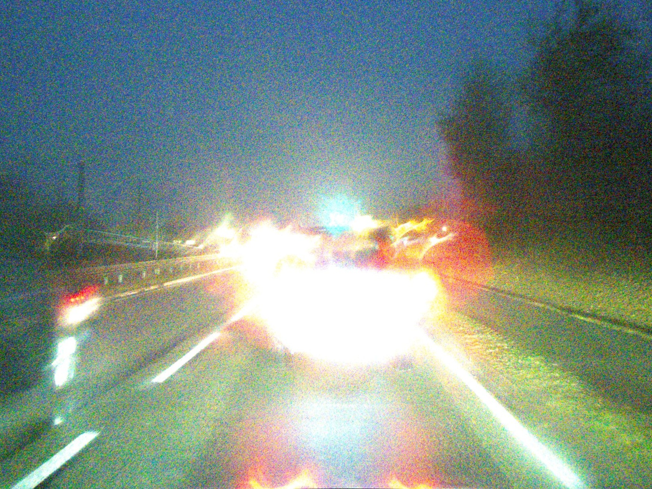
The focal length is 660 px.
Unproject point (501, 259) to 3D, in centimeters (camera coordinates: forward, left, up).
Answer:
(3053, -823, -67)

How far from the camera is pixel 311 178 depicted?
7322 millimetres

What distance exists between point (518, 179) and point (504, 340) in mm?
23216

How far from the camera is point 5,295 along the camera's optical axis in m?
6.04

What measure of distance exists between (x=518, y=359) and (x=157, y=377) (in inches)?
172

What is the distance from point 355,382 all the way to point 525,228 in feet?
80.4

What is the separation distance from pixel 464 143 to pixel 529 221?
8.03 metres

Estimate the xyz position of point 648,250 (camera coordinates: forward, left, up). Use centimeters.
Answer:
(1703, -846, -16)

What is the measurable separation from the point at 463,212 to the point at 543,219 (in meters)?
19.2

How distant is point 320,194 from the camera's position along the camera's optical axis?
7.27 meters

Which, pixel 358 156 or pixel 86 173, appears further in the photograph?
pixel 86 173

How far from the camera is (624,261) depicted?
18764mm

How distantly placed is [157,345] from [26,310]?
4615 mm

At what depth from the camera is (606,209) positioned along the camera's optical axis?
20625 mm

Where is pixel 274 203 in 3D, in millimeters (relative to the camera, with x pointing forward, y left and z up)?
(7326, 577, 432)

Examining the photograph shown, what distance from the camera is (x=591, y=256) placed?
2154 centimetres

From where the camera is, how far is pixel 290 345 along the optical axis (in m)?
7.25

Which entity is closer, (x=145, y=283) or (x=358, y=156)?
(x=358, y=156)

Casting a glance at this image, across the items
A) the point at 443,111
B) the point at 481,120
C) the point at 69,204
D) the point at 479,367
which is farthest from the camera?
the point at 443,111

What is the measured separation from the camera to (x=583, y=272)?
812 inches

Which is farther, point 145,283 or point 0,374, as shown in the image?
point 145,283

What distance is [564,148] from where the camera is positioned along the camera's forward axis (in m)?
24.8

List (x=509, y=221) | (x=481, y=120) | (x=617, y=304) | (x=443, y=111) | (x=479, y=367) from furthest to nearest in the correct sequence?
1. (x=443, y=111)
2. (x=481, y=120)
3. (x=509, y=221)
4. (x=617, y=304)
5. (x=479, y=367)
